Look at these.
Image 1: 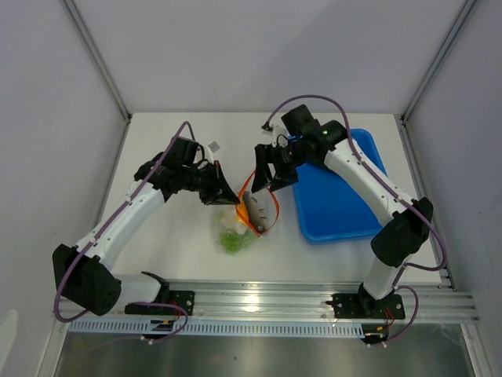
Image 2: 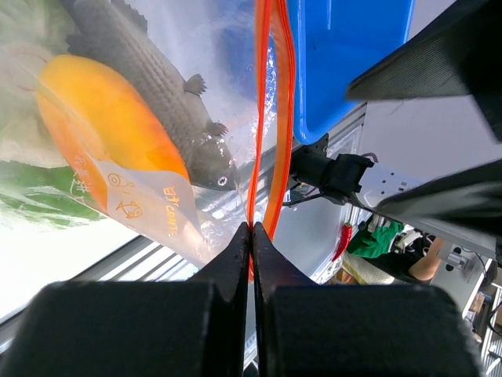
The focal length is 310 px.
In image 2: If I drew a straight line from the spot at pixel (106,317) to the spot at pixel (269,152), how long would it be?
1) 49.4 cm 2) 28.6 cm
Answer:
1)
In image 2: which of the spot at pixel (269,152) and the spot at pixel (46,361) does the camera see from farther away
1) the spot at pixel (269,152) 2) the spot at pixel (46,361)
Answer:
1)
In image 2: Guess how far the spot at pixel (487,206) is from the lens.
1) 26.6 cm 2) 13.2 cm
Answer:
2)
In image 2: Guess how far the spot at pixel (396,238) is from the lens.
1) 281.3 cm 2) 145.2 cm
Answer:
2)
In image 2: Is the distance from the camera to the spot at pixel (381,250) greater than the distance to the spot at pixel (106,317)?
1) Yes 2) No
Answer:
1)
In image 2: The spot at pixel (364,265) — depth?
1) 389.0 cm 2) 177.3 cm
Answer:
2)
